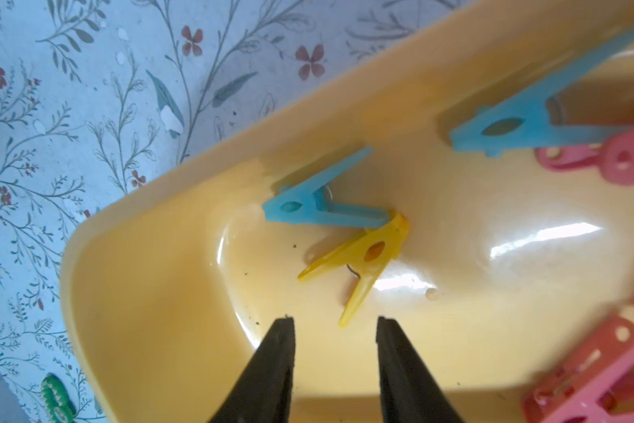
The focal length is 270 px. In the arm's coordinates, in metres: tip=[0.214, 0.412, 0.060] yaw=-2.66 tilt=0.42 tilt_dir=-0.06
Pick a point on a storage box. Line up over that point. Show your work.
Storage box: at (137, 280)
Going straight down, the gripper lands at: (362, 279)
Offset right in the image: about -0.091 m
Offset up in the image: about 0.003 m
Image right, in the arm's axes = (cos(yaw), sin(yaw)) = (cos(-2.66), sin(-2.66)) = (-0.886, -0.463)
Image up, in the arm's axes = (-sin(yaw), cos(yaw)) = (0.463, -0.886)
Move = offset right * image right + offset up * image up = -0.091 * (-0.886, -0.463) + 0.003 * (0.463, -0.886) = (0.082, 0.039) m
New position = tip + move = (0.214, 0.412) + (0.082, 0.039) = (0.296, 0.451) m
Distance to move = sqrt(0.082^2 + 0.039^2) = 0.091 m
Lined up already (within 0.02 m)? 0.091 >= 0.02, so no
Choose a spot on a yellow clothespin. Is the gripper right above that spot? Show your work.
Yellow clothespin: at (374, 252)
Going straight down, the gripper lands at: (362, 279)
Offset right in the image: about 0.005 m
Offset up in the image: about 0.016 m
Image right, in the arm's axes = (cos(yaw), sin(yaw)) = (cos(-2.66), sin(-2.66)) = (-0.886, -0.463)
Image up, in the arm's axes = (-sin(yaw), cos(yaw)) = (0.463, -0.886)
Move = offset right * image right + offset up * image up = 0.005 * (-0.886, -0.463) + 0.016 * (0.463, -0.886) = (0.003, -0.016) m
New position = tip + move = (0.214, 0.412) + (0.003, -0.016) = (0.217, 0.396) m
Distance to move = sqrt(0.003^2 + (-0.016)^2) = 0.016 m
Lined up (within 0.02 m)? 0.016 < 0.02, so yes
